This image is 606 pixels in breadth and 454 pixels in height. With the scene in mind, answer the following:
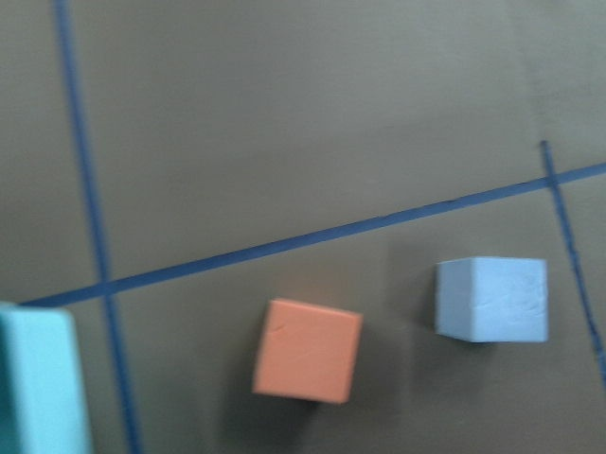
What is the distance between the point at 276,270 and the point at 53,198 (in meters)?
0.19

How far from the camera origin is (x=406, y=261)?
385 millimetres

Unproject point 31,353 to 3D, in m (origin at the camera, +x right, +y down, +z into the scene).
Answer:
(-0.160, 0.073, 0.258)

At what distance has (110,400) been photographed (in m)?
0.34

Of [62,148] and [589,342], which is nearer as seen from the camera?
[62,148]

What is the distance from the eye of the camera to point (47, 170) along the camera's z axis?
0.35 metres

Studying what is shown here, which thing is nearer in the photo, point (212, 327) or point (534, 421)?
point (212, 327)

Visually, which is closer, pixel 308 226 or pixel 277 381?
pixel 277 381

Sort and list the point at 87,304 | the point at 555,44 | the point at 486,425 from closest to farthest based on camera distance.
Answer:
the point at 87,304, the point at 486,425, the point at 555,44

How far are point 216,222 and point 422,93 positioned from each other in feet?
0.73

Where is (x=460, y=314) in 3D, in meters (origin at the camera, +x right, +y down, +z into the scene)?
(0.122, 0.066, 0.343)

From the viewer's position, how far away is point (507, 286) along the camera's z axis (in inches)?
13.09

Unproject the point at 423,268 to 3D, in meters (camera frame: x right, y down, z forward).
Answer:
(0.105, 0.034, 0.386)

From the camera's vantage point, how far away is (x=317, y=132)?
389 mm

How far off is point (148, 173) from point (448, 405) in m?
0.32

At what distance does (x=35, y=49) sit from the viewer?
36.5cm

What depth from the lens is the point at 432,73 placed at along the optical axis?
410 mm

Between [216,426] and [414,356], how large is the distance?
0.17 metres

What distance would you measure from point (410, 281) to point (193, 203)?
0.20 m

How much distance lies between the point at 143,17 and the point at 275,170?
0.17m

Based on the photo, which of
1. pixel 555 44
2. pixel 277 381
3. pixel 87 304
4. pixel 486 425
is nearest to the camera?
pixel 277 381

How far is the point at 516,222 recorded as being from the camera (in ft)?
1.32

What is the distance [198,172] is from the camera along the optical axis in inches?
14.60
